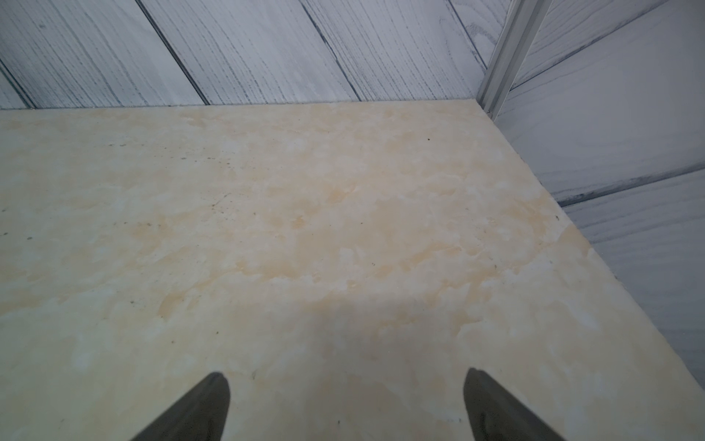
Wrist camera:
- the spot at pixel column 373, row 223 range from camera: 0.227 m
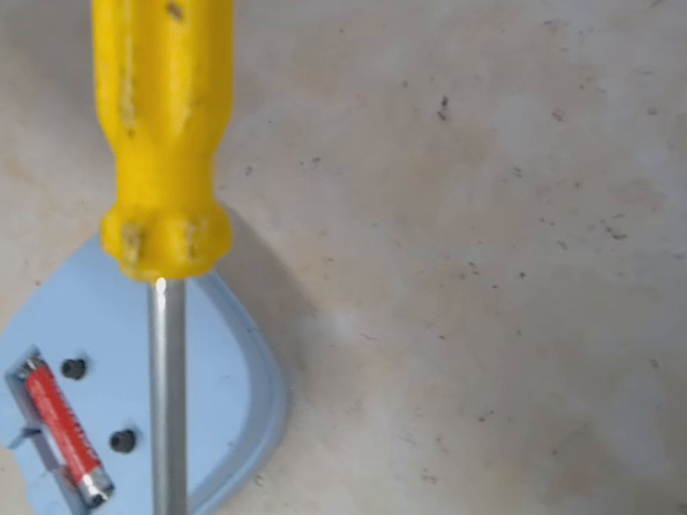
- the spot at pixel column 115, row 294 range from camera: 0.184 m
